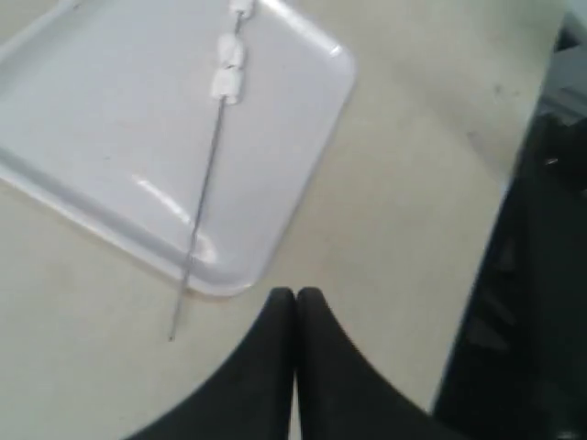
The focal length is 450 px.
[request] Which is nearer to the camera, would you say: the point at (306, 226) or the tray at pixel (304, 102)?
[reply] The point at (306, 226).
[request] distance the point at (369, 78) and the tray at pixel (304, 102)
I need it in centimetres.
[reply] About 9.9 centimetres.
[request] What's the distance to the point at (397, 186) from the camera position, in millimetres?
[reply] About 406 millimetres.
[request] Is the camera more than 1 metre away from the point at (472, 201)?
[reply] No.
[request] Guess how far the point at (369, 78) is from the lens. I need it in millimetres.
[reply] About 458 millimetres.
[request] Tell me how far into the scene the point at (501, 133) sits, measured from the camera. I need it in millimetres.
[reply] About 533 millimetres.
